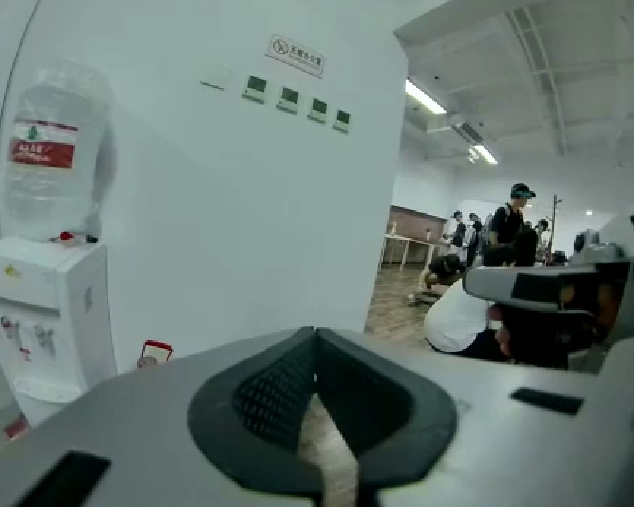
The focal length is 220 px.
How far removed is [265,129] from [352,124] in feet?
1.394

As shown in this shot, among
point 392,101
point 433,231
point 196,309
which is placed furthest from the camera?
point 433,231

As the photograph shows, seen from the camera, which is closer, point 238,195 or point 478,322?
point 238,195

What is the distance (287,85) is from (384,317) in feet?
8.045

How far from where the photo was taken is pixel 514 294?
0.134m

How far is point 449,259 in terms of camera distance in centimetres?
343.7

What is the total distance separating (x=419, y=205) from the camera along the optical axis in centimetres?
521.7

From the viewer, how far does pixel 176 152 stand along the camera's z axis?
60.6 centimetres

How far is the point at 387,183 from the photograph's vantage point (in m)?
1.104

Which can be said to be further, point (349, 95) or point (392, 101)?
point (392, 101)

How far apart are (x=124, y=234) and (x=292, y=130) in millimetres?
720

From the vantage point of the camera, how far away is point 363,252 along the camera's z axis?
1.133m

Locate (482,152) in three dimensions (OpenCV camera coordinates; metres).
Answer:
(3.799, -2.165, 4.002)

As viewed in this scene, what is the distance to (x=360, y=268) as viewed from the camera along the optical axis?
1151 millimetres

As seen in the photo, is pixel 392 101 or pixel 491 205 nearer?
pixel 392 101

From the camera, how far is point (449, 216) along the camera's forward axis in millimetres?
5779

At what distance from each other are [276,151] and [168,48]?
55.2 centimetres

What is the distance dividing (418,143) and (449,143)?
74.1 cm

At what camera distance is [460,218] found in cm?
539.1

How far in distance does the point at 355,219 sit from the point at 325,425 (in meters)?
1.130

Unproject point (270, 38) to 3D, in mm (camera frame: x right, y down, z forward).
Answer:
(-181, -836, 616)

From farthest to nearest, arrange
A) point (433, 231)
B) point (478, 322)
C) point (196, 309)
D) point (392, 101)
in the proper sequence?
point (433, 231) > point (478, 322) > point (392, 101) > point (196, 309)

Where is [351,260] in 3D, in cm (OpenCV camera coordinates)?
(17.2, 3.8, 110.6)
